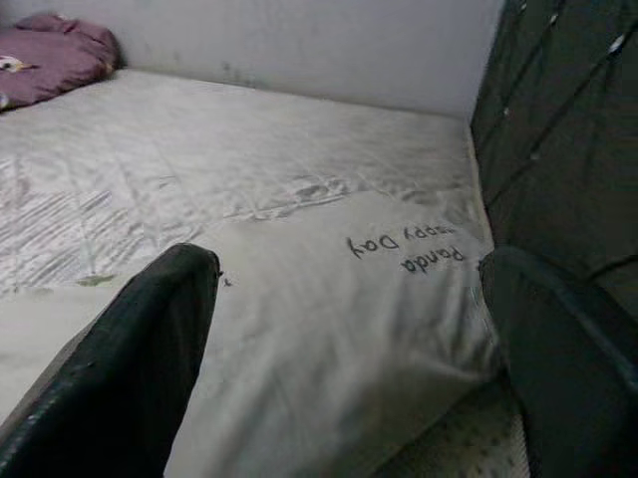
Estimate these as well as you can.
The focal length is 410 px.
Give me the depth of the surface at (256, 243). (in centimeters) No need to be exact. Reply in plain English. The depth is 42 centimeters.
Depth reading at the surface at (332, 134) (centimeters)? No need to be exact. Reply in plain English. Roughly 109 centimeters from the viewpoint.
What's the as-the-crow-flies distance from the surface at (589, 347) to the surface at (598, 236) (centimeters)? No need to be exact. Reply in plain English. Estimated: 38 centimeters.
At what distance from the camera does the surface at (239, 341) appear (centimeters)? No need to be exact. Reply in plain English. 32 centimeters, roughly.
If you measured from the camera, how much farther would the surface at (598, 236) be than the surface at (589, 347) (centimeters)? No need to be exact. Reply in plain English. It's 31 centimeters deeper.
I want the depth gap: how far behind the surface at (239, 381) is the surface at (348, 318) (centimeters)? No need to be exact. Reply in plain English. I'd say 5 centimeters.
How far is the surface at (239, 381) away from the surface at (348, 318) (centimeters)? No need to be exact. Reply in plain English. approx 11 centimeters
